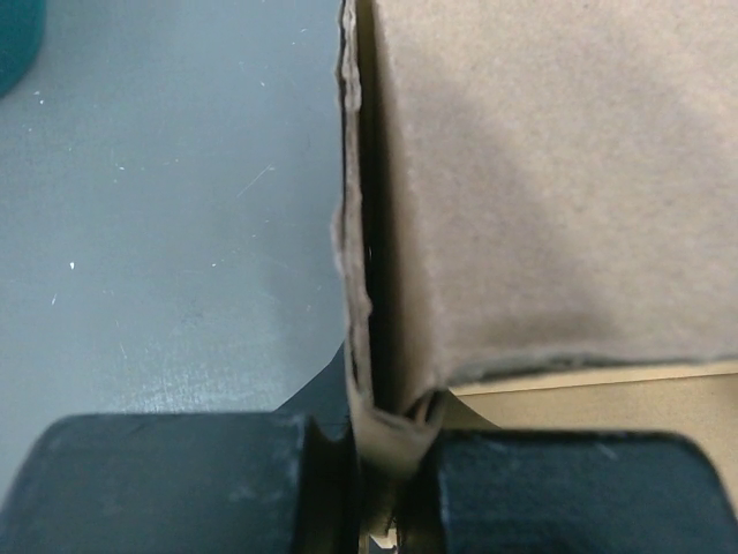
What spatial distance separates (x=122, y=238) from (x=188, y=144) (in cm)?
5.5

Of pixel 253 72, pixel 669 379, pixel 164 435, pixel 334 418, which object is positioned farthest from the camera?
pixel 253 72

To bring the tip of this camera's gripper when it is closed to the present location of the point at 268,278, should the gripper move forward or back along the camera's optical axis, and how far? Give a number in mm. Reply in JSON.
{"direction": "forward", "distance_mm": 64}

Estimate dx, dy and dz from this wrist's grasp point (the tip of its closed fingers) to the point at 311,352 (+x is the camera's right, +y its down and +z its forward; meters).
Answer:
(-0.030, 0.016, 0.061)

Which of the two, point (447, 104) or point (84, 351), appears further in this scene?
point (84, 351)

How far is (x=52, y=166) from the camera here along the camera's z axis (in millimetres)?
217

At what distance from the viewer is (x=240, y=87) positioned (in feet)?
0.730

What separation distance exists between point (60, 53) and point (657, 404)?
0.332 metres

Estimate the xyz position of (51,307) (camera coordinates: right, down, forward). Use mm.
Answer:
(-153, 14, 210)

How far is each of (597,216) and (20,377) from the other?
248 mm

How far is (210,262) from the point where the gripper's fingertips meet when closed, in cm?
10.5

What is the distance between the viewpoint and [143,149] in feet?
0.717

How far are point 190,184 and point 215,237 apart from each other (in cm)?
2.9

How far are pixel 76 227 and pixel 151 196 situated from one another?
3.9 centimetres

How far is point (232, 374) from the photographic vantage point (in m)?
0.209

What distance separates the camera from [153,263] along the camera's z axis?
0.213 m

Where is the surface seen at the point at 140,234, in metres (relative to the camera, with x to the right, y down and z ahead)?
(-0.112, -0.021, 0.214)

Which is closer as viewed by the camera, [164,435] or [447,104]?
[164,435]

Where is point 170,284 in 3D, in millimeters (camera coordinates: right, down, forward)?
(-97, 3, 212)

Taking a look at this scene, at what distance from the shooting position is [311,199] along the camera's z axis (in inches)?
8.56

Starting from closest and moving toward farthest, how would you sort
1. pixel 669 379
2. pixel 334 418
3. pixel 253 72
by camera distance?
pixel 334 418
pixel 669 379
pixel 253 72

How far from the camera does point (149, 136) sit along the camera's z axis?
0.219m

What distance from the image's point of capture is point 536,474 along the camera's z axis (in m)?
0.031

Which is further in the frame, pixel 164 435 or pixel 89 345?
pixel 89 345

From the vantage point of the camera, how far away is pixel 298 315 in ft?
0.695

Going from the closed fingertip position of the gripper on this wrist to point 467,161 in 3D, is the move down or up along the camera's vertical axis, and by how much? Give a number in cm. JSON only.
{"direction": "up", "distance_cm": 4.1}

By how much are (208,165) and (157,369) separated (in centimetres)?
10.0
